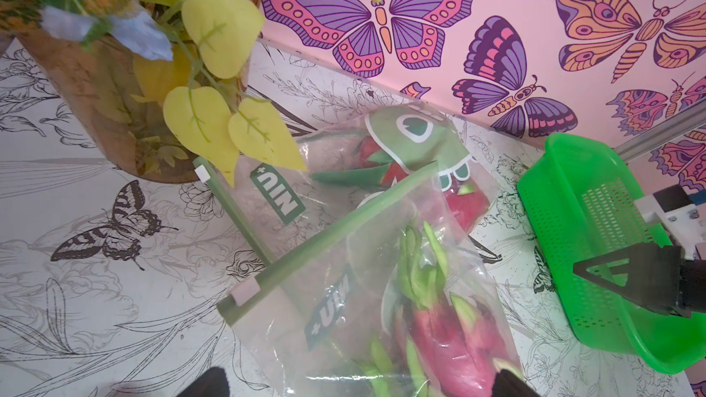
Prompt: Shift the hand to face the overlapping frog-print bag near (414,136): how much over and up or down?
Response: Right: 6.0 centimeters and up: 3.9 centimeters

Prompt: How far ahead, along the approach direction, is the overlapping frog-print bag near (414,136) from the gripper fingers?
Response: Approx. 25.8 centimeters

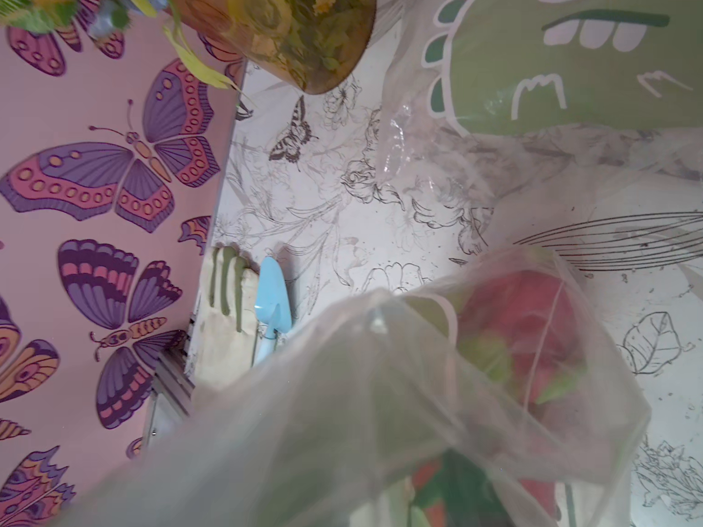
Prompt: How far ahead, along the approach direction, is the glove near (225,305) from the gripper fingers?
Response: Approx. 31.1 centimeters

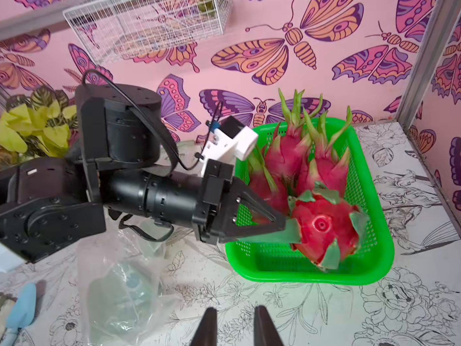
Prompt: How far ahead, along the approach direction, is the redder dragon fruit near (323,226) from the gripper fingers?
Response: Approx. 16.1 centimeters

